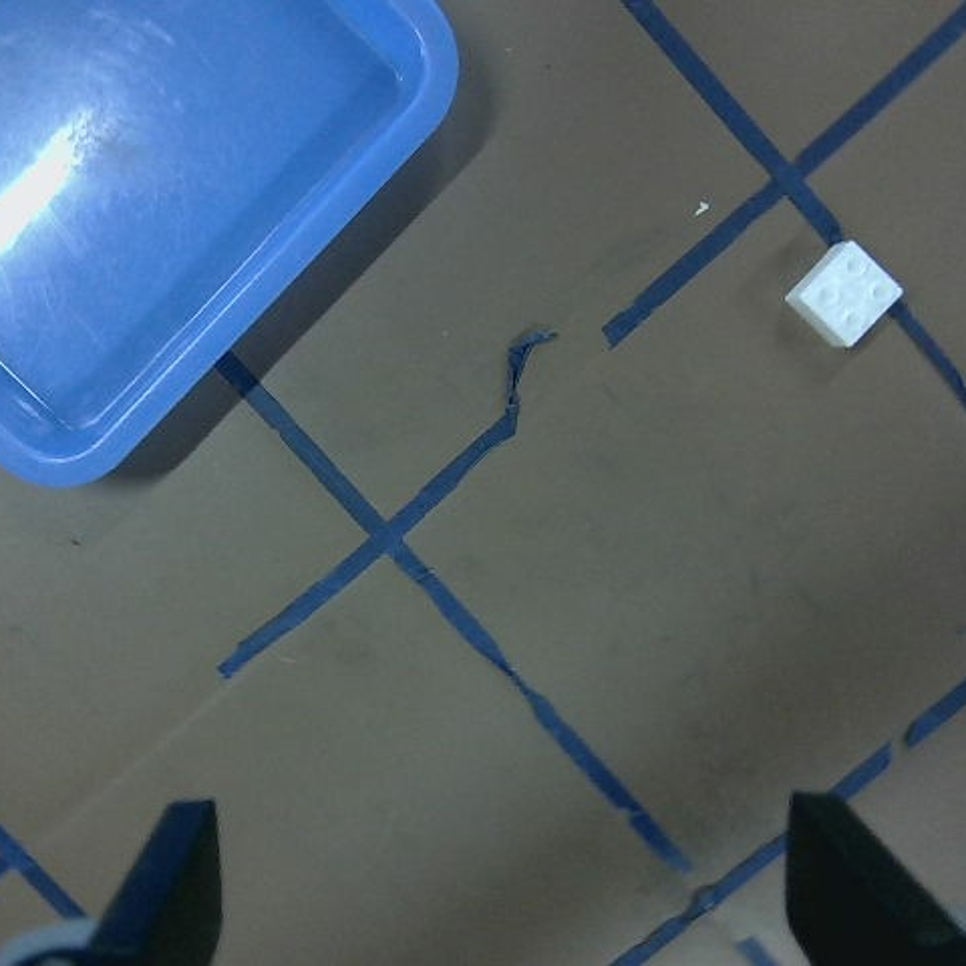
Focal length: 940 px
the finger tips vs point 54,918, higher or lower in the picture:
higher
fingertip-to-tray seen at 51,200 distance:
36.2 centimeters
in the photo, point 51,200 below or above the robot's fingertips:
above
